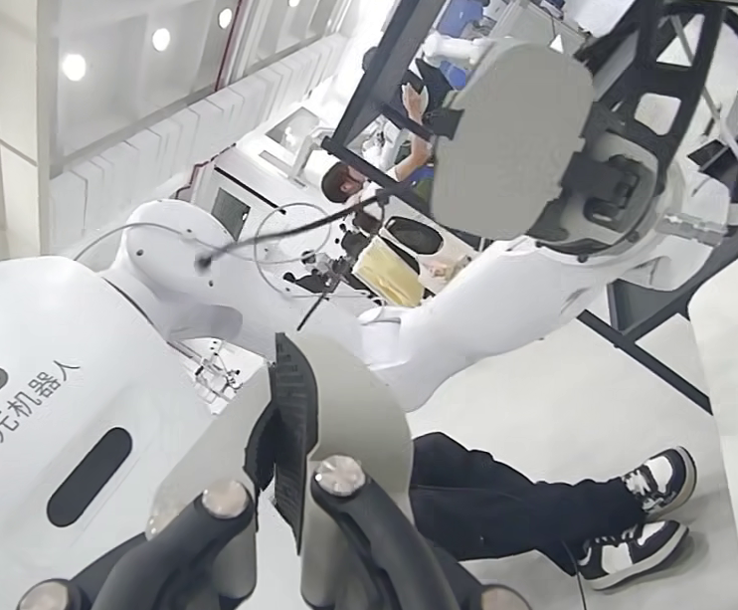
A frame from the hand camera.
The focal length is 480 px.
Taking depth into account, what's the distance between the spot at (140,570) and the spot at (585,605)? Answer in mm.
Best guess: 1179 millimeters.
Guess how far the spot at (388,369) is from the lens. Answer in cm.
Depth: 48.1 centimeters.
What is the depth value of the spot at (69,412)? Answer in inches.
It's 9.8 inches away.
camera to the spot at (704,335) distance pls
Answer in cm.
About 50.5 centimeters.
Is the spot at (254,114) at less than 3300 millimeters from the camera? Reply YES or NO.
NO
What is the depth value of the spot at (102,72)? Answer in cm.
Around 321.6 centimeters.
